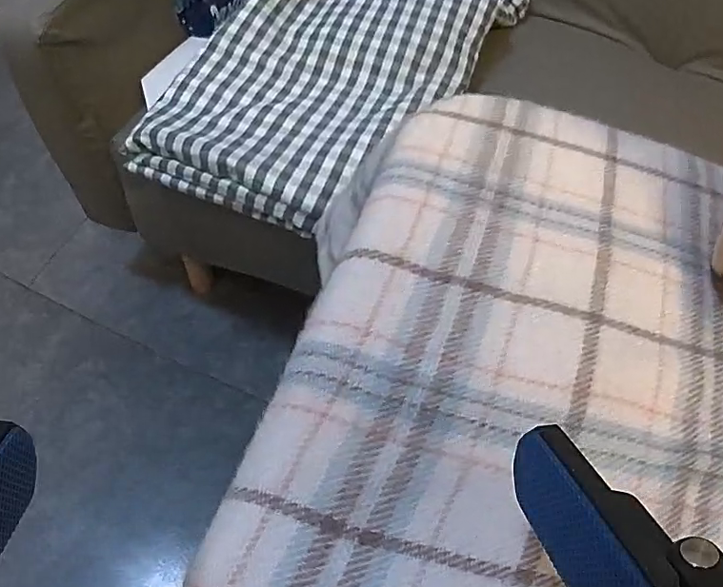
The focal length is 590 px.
From the camera's point of view, is the point at (337, 455) or the point at (648, 85) farther away?
A: the point at (648, 85) B: the point at (337, 455)
A

how far the point at (648, 85) from the point at (337, 455)
A: 698 millimetres B: 1165 millimetres
A

Estimate the distance between the camera and the point at (666, 358).
A: 119 millimetres B: 188 millimetres C: 75 millimetres D: 47 millimetres
B

how about the point at (657, 306), is it farther than 500 millimetres from the camera
A: Yes B: No
B

Compute the depth of the point at (261, 461) in camera coordinates.
A: 91 millimetres B: 160 millimetres C: 51 millimetres
B

What depth would a depth sensor at the camera report for the point at (399, 420)?
A: 170 millimetres B: 364 millimetres C: 249 millimetres D: 531 millimetres
A

